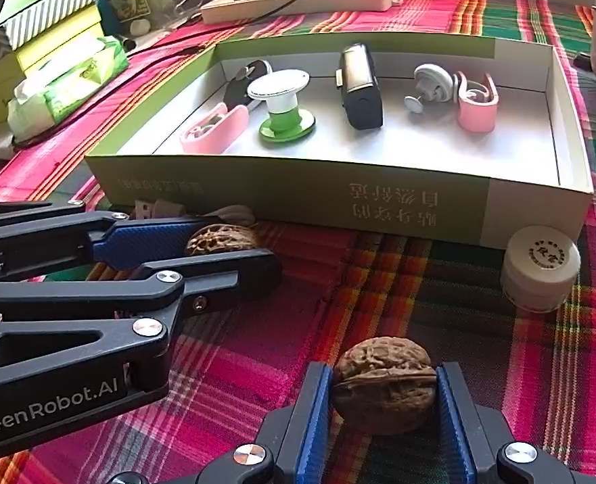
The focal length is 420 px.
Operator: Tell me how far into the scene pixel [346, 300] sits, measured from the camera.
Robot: I'd say 6 in.
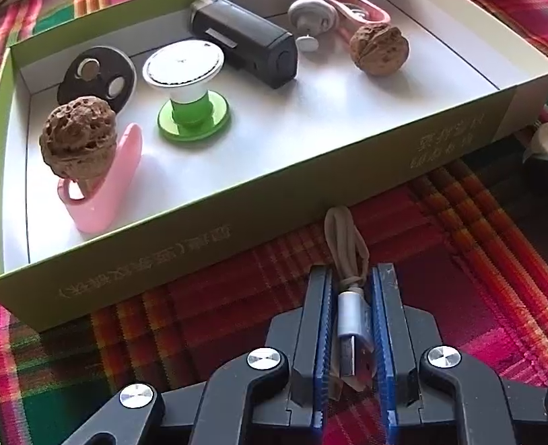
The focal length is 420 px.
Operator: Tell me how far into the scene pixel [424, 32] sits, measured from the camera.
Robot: I'd say 9 in.
